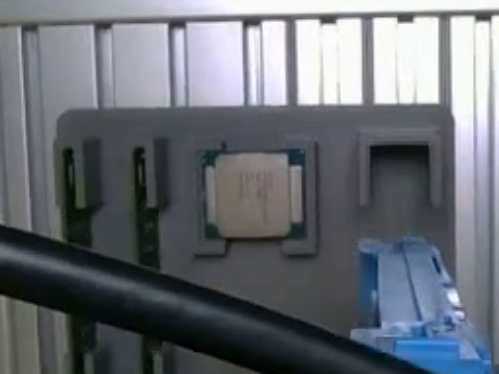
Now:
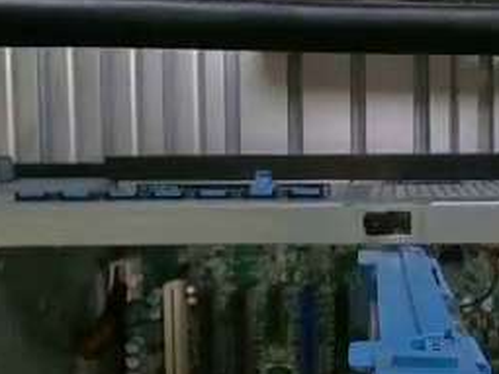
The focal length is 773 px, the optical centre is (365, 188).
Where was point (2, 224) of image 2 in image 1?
out of view
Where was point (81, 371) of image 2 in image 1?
out of view
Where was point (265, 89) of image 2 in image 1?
out of view
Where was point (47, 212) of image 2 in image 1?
out of view
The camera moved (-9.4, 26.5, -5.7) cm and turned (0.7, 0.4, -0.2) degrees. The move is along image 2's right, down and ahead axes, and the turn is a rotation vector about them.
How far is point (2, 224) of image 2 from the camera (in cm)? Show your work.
Same point in image 1: out of view, so can't triangulate
Depth by eye ≈ 31.8 cm
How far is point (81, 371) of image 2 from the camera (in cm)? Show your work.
Same point in image 1: out of view, so can't triangulate
Depth by eye ≈ 42.9 cm
